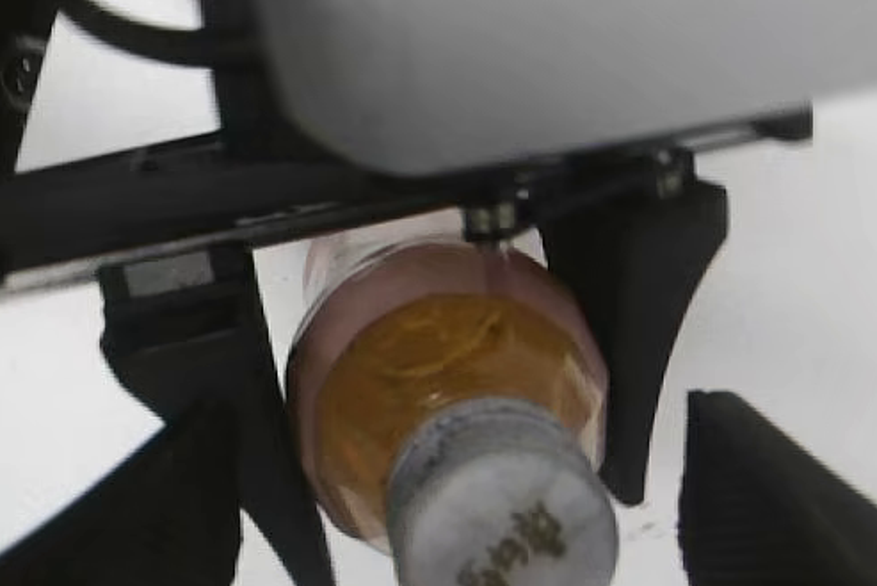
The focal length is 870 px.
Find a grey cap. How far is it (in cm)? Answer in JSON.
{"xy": [500, 513], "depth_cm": 10.8}
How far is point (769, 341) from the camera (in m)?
0.356
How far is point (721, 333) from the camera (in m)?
0.351
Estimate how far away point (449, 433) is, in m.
0.120
